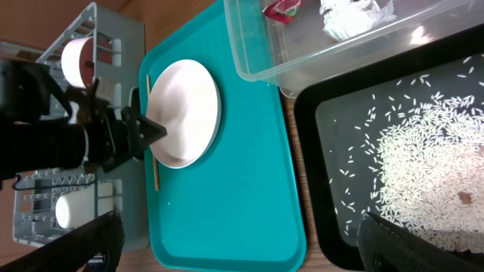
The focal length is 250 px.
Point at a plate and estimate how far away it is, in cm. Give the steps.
Pixel: (184, 100)
Opposite edges: (180, 167), (185, 59)
Span in pixels = sqrt((185 - 180)^2 + (167 - 59)^2) = 108 px
Physical span: about 19.1 cm
Distance from the camera = focal length * physical span / span in pixels = 250 * 19.1 / 108 = 44.2 cm
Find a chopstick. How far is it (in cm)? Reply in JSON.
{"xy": [148, 85], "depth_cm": 50.7}
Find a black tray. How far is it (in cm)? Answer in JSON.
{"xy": [463, 44], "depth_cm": 20.3}
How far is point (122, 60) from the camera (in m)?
0.498
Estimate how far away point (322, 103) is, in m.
0.292
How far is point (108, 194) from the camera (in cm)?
44.1
